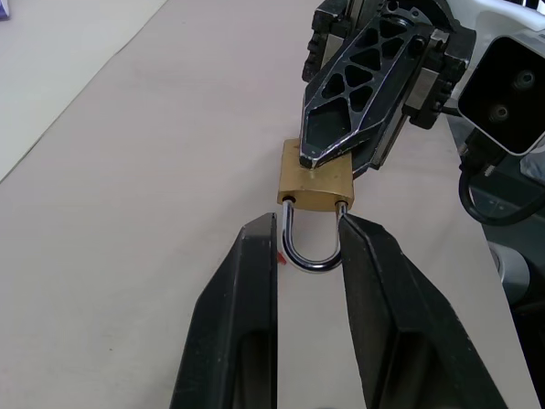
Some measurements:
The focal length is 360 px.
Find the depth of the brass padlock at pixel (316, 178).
About 11.1 cm
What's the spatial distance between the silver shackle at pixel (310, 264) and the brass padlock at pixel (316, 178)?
About 2.6 cm
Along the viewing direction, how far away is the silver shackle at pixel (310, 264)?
About 10.6 cm
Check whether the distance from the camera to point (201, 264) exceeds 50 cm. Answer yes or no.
No
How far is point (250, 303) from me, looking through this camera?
About 6.4 cm
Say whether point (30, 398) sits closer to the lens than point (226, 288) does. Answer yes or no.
No
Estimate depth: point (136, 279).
About 22.1 cm
